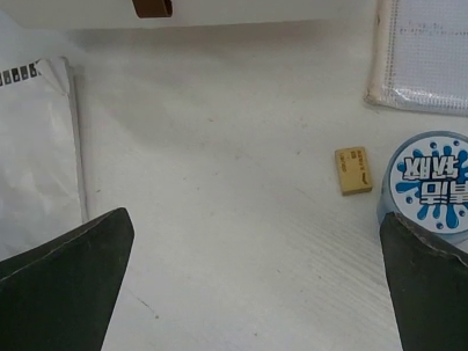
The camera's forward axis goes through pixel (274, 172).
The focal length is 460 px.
(1) Please report the offset of the small tan eraser from the fingertips as a signed x, y, z triple in cm along the camera axes x forward, y right, z up.
Solution: (17.6, 6.3, 1.7)
(2) Camera-frame coordinates of the blue-and-white lid (x forward, y right, z up), in cm?
Solution: (25.7, 9.4, -0.6)
